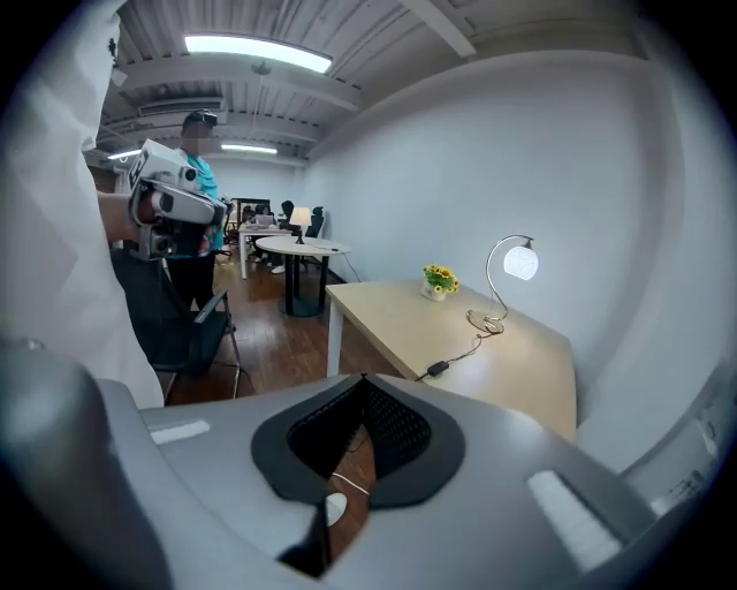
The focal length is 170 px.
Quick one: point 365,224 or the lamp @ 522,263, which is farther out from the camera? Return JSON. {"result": "point 365,224"}
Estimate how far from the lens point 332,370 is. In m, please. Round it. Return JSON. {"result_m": 0.98}
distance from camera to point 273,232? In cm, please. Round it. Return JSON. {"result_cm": 235}
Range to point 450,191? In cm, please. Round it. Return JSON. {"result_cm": 119}
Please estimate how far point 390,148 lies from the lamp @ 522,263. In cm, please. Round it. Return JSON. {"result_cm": 184}
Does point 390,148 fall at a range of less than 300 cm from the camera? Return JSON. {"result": true}
